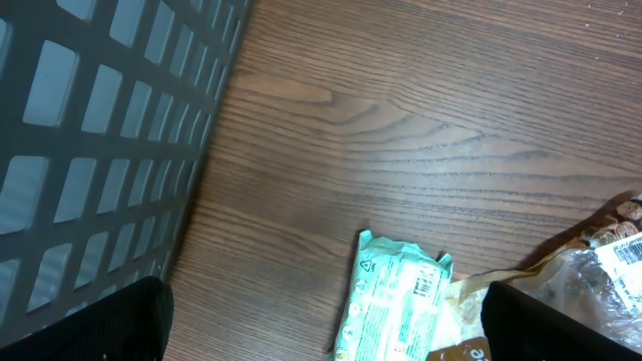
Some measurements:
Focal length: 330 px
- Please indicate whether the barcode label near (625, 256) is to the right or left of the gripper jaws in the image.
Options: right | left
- right
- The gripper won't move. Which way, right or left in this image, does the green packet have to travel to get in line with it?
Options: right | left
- left
